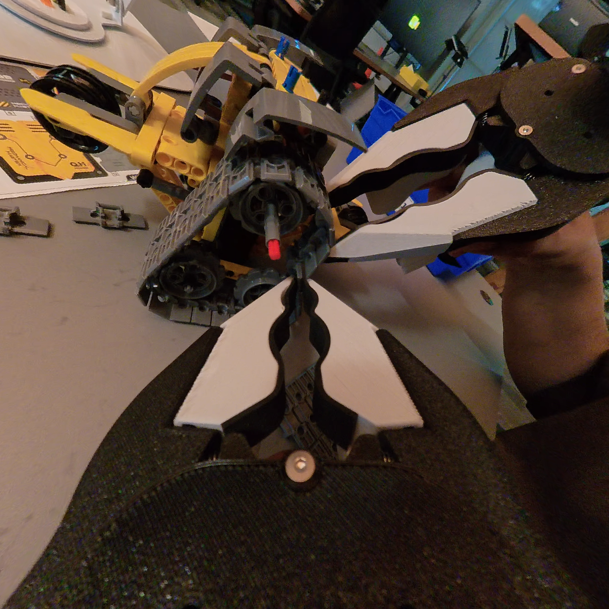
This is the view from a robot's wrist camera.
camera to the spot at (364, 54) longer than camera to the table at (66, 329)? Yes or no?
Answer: yes
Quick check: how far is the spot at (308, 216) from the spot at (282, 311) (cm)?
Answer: 4.8 cm
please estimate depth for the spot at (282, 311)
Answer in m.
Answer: 0.104 m
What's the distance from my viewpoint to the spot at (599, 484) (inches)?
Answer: 7.2 in
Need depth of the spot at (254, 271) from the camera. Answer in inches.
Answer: 5.7 in
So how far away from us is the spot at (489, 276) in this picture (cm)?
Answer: 201.6 cm
